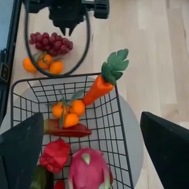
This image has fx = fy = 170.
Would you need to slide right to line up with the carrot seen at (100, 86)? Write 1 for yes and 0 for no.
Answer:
1
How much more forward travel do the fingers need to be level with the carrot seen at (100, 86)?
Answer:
Measured along the approach axis, the fingertips are short of the carrot seen at (100, 86) by 235 mm.
